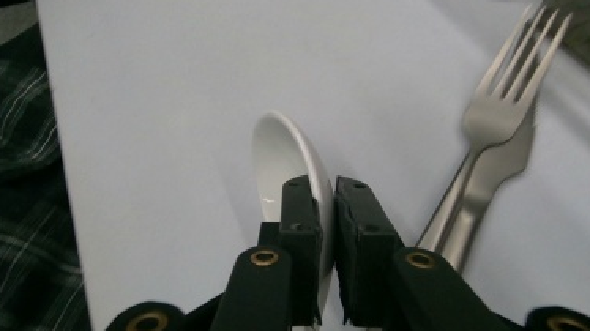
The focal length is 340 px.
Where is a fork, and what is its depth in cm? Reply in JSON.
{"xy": [505, 90], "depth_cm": 15.9}
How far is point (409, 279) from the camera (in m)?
0.064
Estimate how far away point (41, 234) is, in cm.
24.3
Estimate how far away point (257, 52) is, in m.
0.197
